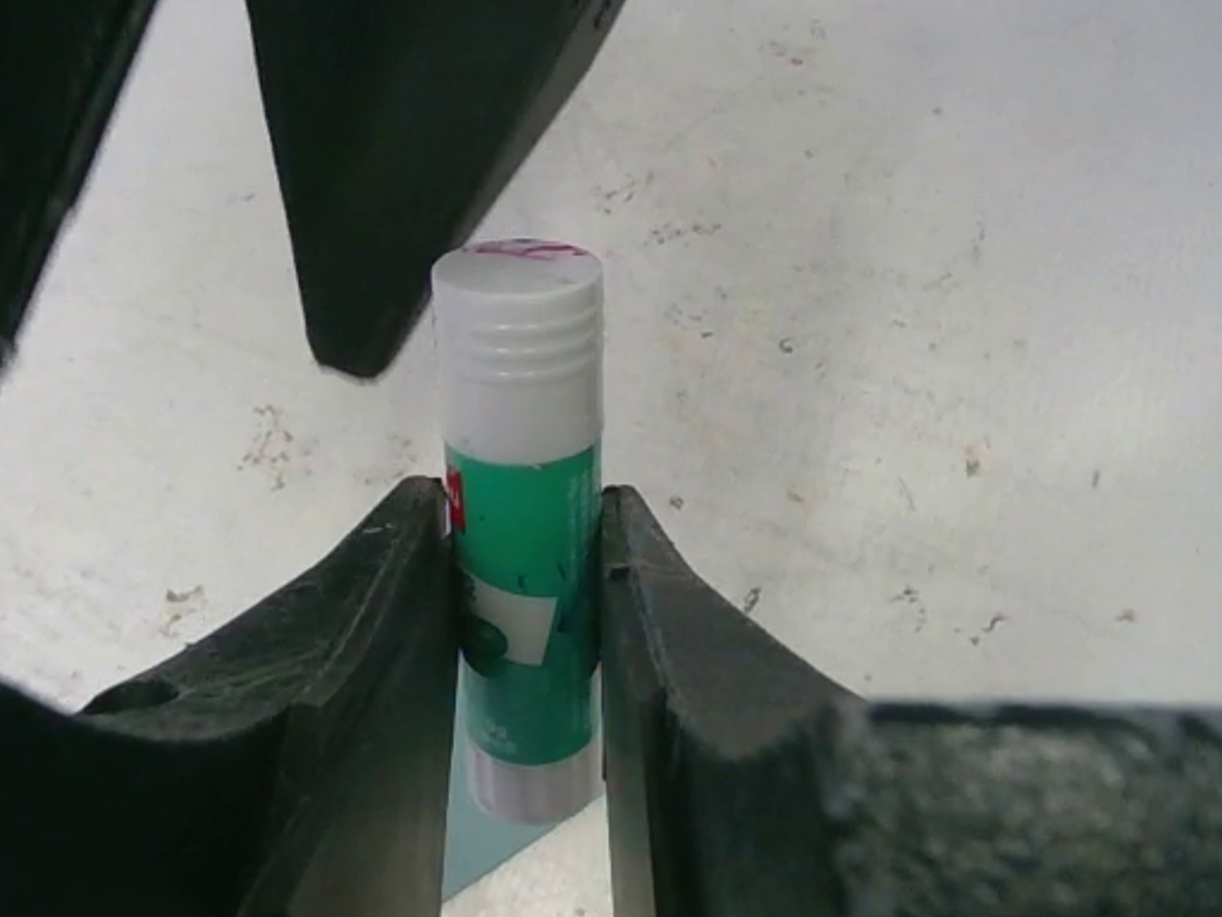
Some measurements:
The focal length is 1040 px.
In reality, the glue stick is 2 cm wide.
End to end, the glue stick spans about 7 cm.
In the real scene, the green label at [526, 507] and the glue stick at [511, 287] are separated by 3 cm, point to point.
